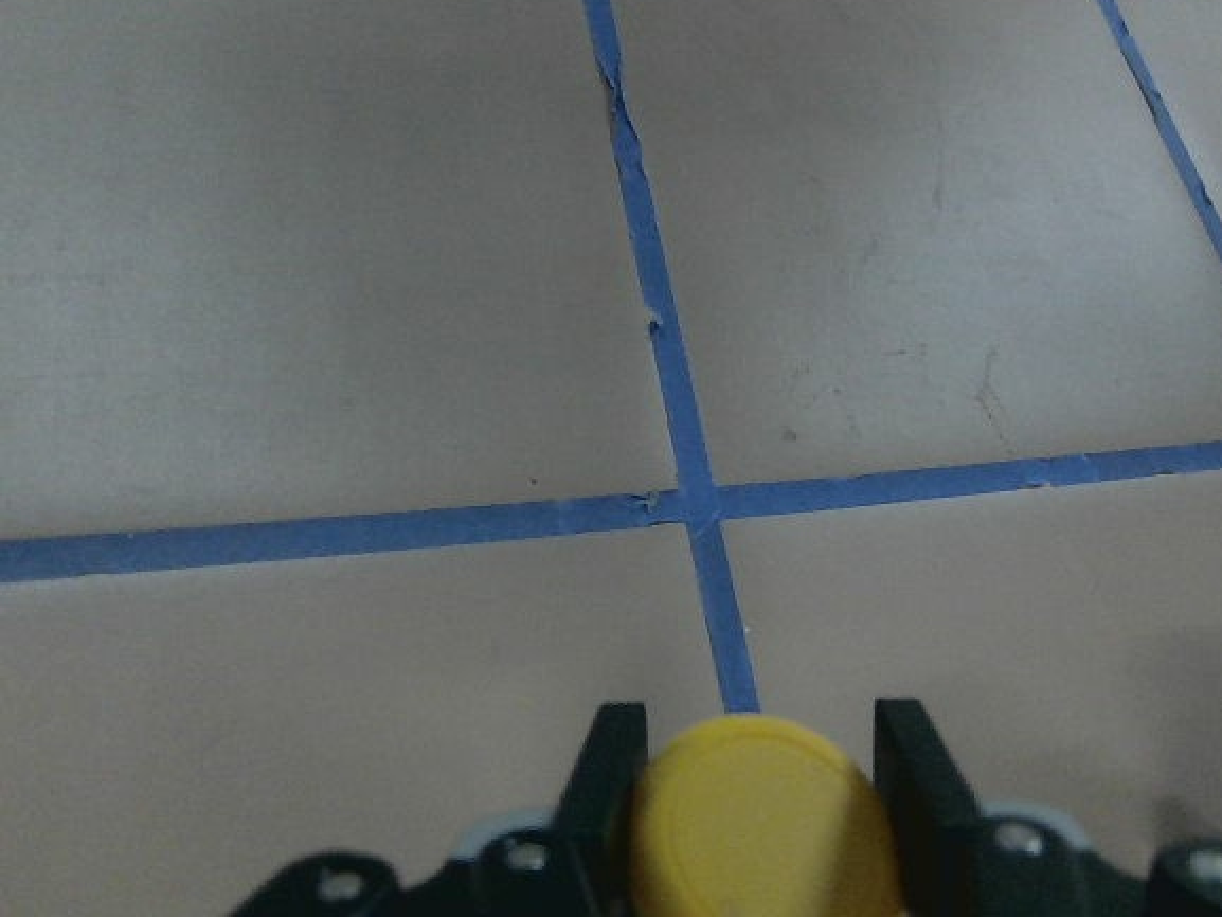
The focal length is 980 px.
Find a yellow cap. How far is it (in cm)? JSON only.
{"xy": [759, 822], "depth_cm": 13.1}
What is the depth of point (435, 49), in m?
0.32
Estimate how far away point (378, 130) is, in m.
0.30
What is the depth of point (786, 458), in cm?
29.1
